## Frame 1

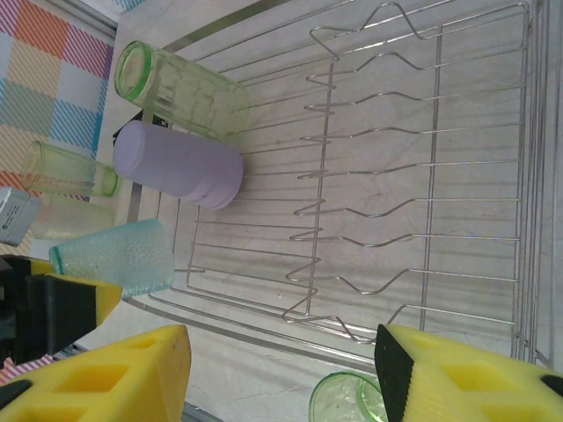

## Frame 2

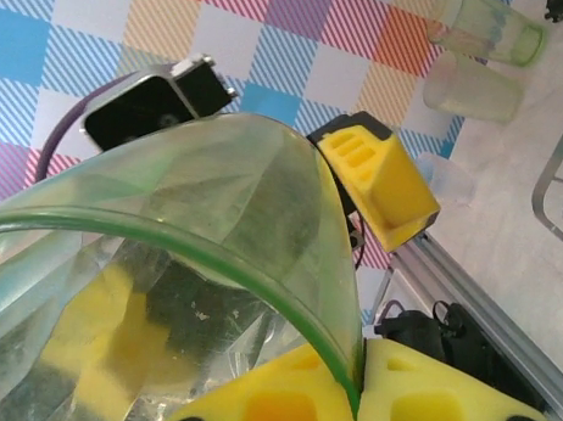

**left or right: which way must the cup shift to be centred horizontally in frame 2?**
left

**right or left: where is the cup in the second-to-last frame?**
left

